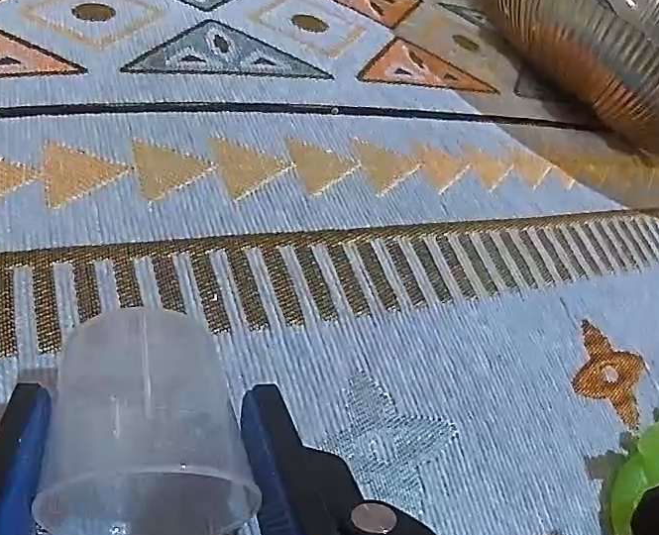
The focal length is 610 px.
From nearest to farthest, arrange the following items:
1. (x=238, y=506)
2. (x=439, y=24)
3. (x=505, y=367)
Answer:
(x=238, y=506) < (x=505, y=367) < (x=439, y=24)

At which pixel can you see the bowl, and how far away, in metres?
[604, 40], 0.240 metres

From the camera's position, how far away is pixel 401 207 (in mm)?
205

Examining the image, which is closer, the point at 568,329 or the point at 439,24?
the point at 568,329

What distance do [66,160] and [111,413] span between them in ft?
0.32

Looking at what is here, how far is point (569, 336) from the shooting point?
0.20 metres

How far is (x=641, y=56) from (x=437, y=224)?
13.1 cm

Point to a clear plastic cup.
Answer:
(142, 434)

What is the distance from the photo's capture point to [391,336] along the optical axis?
6.67 inches

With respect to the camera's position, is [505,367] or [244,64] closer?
[505,367]

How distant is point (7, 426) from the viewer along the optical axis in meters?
0.09

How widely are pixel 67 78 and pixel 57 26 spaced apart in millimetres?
35

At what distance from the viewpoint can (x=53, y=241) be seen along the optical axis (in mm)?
145

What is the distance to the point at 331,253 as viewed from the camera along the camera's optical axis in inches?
7.07

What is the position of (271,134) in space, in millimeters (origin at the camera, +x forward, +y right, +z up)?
(204, -19, 45)

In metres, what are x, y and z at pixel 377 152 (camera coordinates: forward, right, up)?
(0.220, 0.018, 0.041)

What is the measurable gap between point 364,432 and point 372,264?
55 millimetres

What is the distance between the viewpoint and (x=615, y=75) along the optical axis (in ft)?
0.82

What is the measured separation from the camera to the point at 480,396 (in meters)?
0.17
